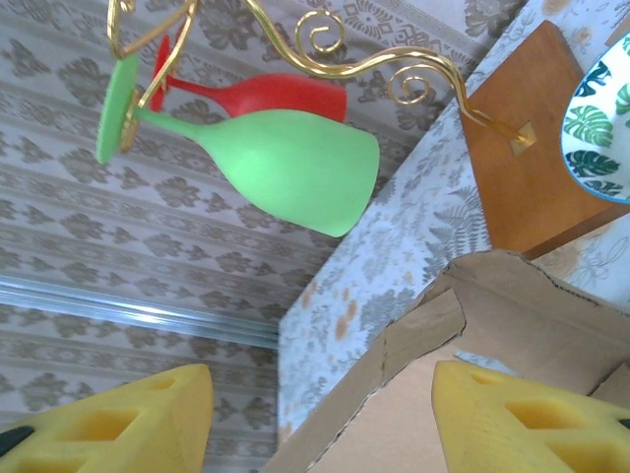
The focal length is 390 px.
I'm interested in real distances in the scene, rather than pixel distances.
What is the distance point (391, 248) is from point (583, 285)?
27.6 cm

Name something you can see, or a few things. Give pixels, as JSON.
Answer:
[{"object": "raised cardboard wall", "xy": [412, 365]}]

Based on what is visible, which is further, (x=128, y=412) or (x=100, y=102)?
(x=100, y=102)

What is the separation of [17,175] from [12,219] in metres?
0.109

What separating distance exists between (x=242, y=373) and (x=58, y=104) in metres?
0.633

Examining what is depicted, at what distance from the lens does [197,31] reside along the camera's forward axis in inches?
17.32

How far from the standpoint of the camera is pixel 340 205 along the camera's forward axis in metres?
0.261

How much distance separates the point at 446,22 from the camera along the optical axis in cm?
44.5

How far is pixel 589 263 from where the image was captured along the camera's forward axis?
285 millimetres

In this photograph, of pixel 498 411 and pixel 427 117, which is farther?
pixel 427 117

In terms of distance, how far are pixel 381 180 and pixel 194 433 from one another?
56.6 centimetres

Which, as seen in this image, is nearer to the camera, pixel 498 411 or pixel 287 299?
pixel 498 411

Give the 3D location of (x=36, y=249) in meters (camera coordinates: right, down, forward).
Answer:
(-0.517, 0.025, 0.699)

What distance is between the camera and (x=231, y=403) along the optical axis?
2.683 ft

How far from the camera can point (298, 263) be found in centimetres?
77.0

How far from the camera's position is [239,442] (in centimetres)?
77.5

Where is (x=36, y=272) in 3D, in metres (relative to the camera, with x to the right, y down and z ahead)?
(-0.552, 0.071, 0.746)

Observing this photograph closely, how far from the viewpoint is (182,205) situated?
0.641 metres
